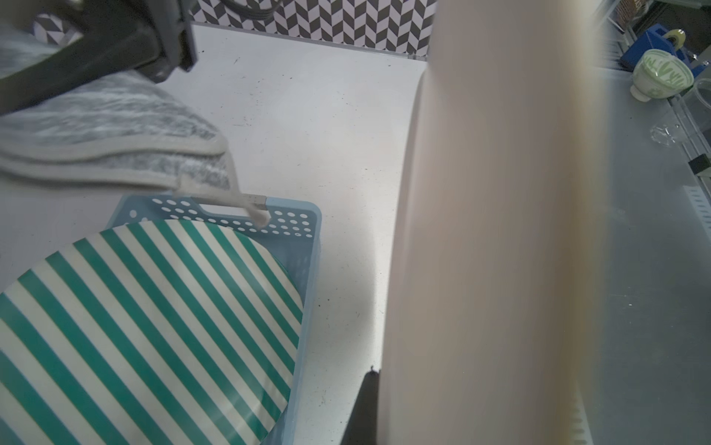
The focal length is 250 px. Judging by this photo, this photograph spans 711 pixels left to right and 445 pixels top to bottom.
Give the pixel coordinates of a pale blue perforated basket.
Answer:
(307, 247)

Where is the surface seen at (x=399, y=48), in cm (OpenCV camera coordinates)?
(6.3, -37.6, 54.0)

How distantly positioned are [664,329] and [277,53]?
778mm

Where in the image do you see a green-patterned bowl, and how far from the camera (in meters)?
(662, 75), 0.476 meters

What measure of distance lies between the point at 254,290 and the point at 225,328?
0.147 ft

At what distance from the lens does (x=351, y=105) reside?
0.458m

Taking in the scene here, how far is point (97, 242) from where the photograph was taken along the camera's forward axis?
232 millimetres

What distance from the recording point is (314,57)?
1.618 feet

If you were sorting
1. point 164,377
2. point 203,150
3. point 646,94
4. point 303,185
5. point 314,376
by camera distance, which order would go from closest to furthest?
1. point 203,150
2. point 164,377
3. point 314,376
4. point 303,185
5. point 646,94

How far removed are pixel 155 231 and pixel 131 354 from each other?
0.109m

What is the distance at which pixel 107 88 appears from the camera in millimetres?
125

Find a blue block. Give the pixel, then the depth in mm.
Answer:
(646, 42), 503 mm

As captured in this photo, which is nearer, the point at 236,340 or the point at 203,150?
the point at 203,150

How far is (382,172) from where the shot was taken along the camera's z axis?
41.2 cm

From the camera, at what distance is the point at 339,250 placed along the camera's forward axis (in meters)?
0.356

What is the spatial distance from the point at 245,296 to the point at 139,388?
0.107 meters

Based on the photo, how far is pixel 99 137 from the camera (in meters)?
0.116

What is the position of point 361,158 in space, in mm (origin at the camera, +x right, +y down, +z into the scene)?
(-15, -118, 417)

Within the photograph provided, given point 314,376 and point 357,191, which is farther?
point 357,191

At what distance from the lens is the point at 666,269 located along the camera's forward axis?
39.9 centimetres
